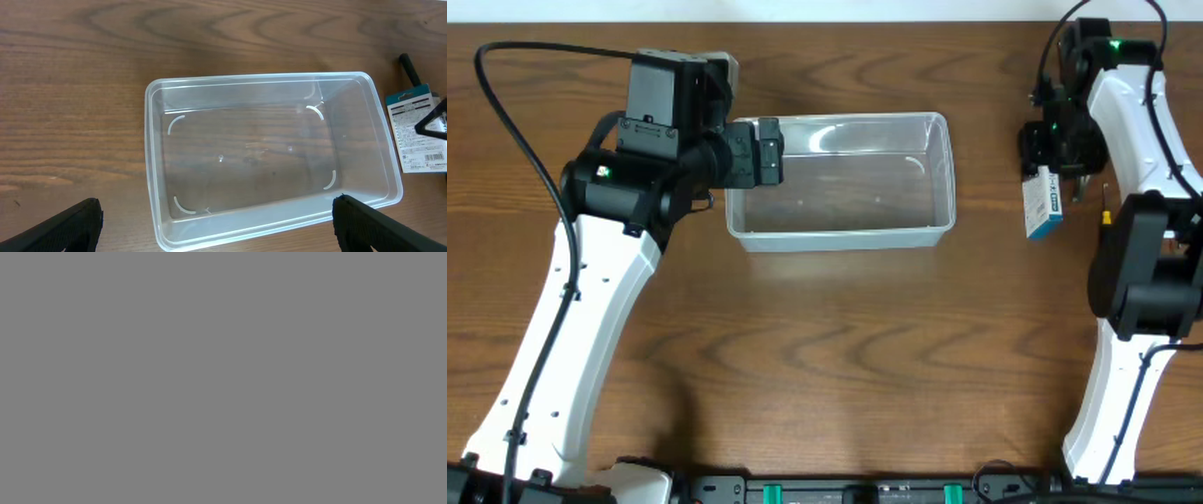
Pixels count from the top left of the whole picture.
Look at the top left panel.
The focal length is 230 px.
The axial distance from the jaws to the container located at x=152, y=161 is 12.5 cm.
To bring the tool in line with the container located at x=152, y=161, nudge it left.
